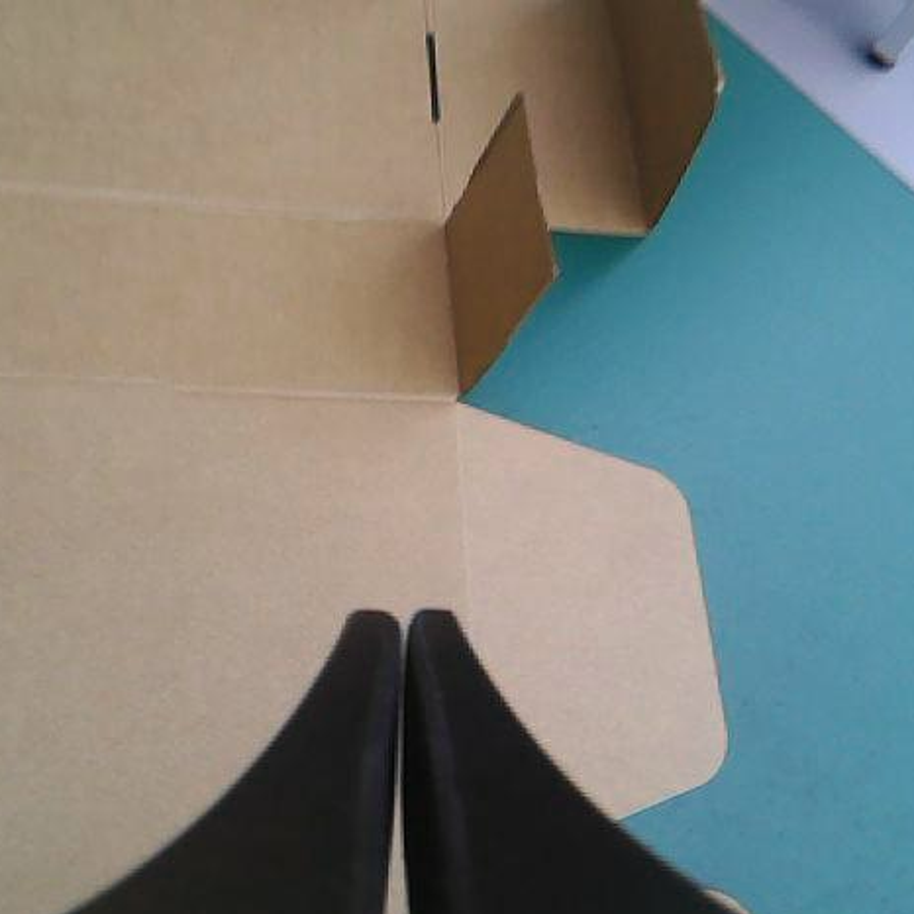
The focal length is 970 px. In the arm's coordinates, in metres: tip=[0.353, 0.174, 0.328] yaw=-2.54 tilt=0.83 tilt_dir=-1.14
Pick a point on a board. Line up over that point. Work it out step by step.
Board: at (63, 493)
Where the gripper would land: (258, 815)
Error right in the picture ≈ -0.082 m
Error up in the picture ≈ 0.111 m
Picture right, in the arm's axes = (cos(yaw), sin(yaw)) = (cos(-2.54), sin(-2.54)) = (-0.824, -0.566)
Picture up, in the arm's axes = (-sin(yaw), cos(yaw)) = (0.566, -0.824)
Move = error right * picture right + error up * picture up = -0.082 * (-0.824, -0.566) + 0.111 * (0.566, -0.824) = (0.130, -0.045) m
New position = tip + move = (0.353, 0.174) + (0.130, -0.045) = (0.483, 0.129) m
Distance to move = sqrt(0.130^2 + (-0.045)^2) = 0.138 m
Already lined up (within 0.02 m)? 0.138 >= 0.02, so no
